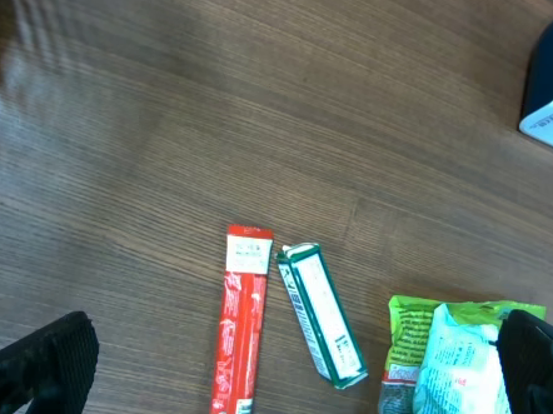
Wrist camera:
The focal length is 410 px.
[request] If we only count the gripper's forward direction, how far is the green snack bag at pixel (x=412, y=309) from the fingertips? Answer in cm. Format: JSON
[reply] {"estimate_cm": 16.6}
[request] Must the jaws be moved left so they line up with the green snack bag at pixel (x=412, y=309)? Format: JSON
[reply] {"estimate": false}
